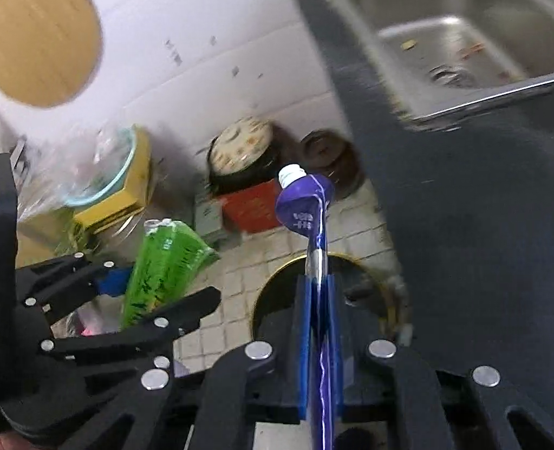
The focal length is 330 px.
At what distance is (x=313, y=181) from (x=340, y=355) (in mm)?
76

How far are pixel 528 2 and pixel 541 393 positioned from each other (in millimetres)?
558

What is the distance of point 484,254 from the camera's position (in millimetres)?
217

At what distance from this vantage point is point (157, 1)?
2.265 feet

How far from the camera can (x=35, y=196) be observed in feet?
2.595

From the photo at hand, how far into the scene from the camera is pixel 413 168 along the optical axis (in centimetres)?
27.4

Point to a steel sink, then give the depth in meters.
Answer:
(469, 28), 0.534 meters

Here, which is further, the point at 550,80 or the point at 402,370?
the point at 550,80

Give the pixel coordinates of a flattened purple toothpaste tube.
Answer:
[312,229]

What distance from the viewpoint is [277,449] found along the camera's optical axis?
2.763ft

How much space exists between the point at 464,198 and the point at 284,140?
34.52 inches

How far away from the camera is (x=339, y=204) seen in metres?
1.153

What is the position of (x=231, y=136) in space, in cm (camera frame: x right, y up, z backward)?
(-14.5, 27.1, -100.2)

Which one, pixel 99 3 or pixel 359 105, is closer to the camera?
pixel 359 105

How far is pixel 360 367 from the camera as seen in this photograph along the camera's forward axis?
7.5 centimetres

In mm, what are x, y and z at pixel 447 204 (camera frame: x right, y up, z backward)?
(138, 16, -247)

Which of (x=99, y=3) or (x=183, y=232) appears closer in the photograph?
(x=183, y=232)

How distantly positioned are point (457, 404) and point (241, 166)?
943 mm

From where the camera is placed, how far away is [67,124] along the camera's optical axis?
972mm
